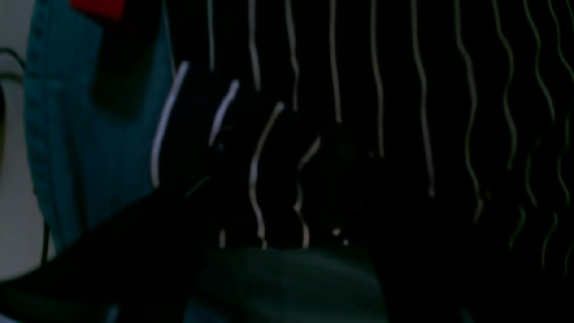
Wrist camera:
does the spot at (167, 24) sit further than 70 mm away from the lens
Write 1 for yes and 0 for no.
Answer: 1
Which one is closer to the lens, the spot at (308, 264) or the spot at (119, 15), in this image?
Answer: The spot at (119, 15) is closer.
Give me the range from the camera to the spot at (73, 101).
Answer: About 147 mm.
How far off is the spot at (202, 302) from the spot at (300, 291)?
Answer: They're about 66 mm apart.
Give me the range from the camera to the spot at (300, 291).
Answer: It's about 169 mm away.
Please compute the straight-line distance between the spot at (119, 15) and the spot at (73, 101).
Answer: Looks like 64 mm.
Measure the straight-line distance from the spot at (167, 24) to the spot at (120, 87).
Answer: approx 49 mm
